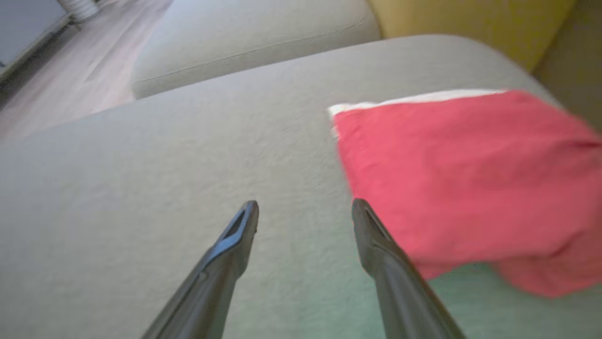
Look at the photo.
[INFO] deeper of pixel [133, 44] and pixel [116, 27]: Pixel [116, 27]
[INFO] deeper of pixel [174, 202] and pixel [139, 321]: Pixel [174, 202]
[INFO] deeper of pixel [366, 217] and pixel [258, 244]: Pixel [258, 244]
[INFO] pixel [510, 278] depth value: 14 cm
